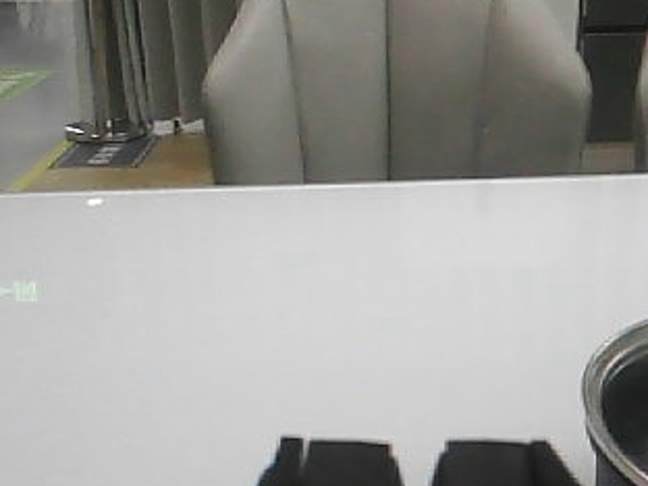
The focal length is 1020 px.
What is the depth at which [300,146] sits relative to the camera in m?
1.333

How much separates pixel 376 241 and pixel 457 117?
62.2 centimetres

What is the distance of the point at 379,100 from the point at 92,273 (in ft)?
2.353

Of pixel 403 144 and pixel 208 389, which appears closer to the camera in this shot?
pixel 208 389

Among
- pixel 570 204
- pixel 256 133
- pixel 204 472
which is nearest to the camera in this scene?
pixel 204 472

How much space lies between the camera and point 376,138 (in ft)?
4.480

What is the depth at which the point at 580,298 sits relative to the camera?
63.9cm

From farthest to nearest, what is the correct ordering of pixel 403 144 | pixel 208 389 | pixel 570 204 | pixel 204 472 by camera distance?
pixel 403 144, pixel 570 204, pixel 208 389, pixel 204 472

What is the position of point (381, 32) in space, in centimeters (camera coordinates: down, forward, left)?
(-27.9, 135.6, -7.6)

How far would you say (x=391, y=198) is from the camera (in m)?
0.846

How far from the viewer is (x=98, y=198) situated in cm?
86.9

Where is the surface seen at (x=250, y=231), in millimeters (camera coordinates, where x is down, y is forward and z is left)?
(-9, 779, 55)

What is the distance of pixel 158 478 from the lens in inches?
18.68

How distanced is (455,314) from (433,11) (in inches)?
31.22

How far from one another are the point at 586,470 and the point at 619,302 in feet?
0.632

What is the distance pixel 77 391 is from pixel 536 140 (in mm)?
845

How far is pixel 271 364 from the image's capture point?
57.6 cm

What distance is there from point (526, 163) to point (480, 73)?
0.133 metres

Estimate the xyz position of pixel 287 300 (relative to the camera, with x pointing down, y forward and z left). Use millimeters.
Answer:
(37, 658, 23)

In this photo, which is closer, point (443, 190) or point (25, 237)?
point (25, 237)

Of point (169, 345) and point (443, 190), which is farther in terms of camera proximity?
point (443, 190)

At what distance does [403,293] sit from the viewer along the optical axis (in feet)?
2.165

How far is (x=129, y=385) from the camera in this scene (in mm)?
561
